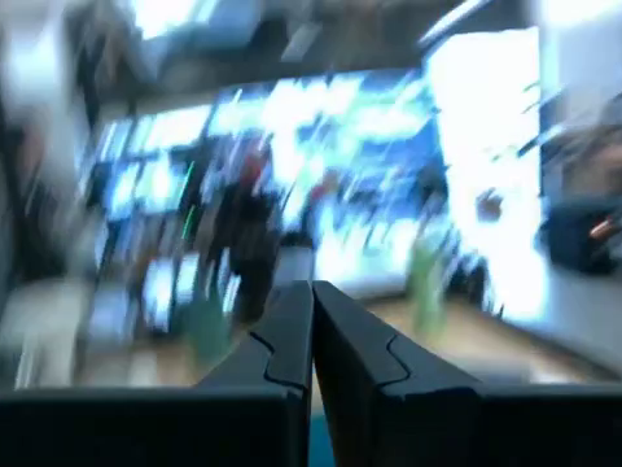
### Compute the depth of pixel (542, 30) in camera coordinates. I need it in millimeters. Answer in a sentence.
In this image, the depth of pixel (542, 30) is roughly 3897 millimeters.

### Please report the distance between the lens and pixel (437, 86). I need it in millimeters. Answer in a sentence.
Seen from the camera, pixel (437, 86) lies at a depth of 4141 millimeters.

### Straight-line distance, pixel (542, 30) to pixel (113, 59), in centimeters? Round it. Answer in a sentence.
The direct distance between pixel (542, 30) and pixel (113, 59) works out to 374 centimeters.

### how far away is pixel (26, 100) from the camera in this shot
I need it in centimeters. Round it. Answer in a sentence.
Pixel (26, 100) appears at a camera distance of 281 centimeters.

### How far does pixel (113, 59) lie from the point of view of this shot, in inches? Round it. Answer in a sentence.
Along the camera's viewing axis, pixel (113, 59) is 128 inches out.

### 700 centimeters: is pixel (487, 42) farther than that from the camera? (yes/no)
No.

